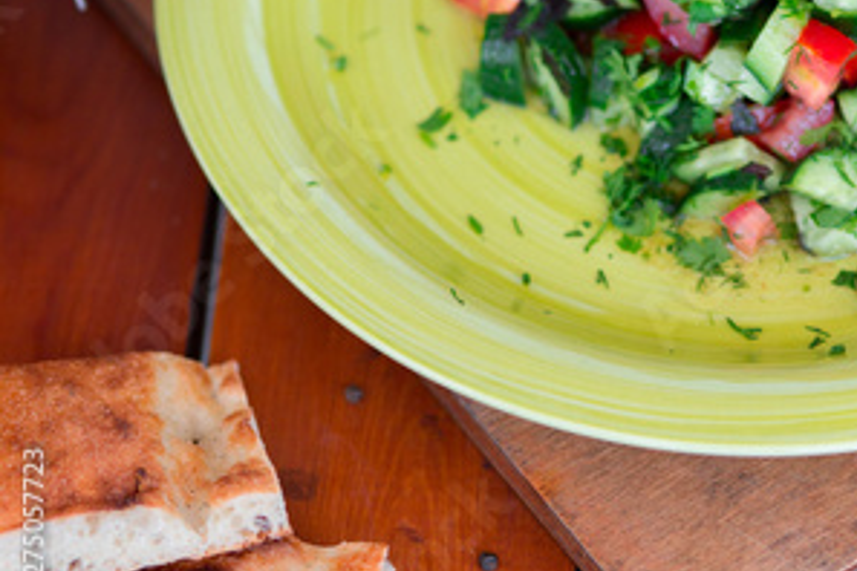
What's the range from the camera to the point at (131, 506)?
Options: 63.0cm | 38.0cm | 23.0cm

63.0cm

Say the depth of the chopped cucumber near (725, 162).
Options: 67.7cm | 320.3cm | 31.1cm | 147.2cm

67.7cm

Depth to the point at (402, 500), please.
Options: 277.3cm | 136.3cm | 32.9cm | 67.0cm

67.0cm

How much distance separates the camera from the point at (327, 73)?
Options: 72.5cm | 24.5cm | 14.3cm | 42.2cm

72.5cm

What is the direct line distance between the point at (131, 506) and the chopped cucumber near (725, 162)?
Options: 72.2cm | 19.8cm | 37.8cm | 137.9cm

19.8cm

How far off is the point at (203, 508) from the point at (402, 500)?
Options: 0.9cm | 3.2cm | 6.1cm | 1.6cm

6.1cm

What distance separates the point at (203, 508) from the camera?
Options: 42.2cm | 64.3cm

64.3cm

